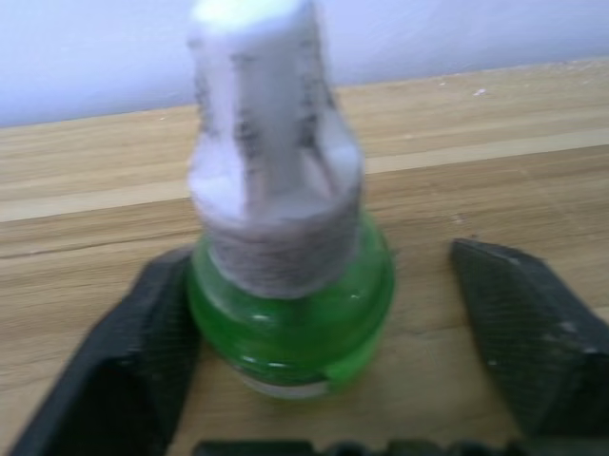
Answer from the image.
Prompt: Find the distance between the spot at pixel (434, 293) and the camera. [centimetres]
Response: Close to 9.9 cm.

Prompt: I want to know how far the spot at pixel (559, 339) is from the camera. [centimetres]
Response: Approximately 6.1 cm.

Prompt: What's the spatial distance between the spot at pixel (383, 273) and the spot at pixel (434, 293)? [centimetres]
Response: It's about 3.5 cm.

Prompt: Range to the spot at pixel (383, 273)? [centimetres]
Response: It's 7.1 cm away.

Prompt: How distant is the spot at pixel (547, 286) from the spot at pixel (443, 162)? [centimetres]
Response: approx 7.2 cm

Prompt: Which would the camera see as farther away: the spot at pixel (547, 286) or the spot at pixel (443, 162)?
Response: Looks like the spot at pixel (443, 162).

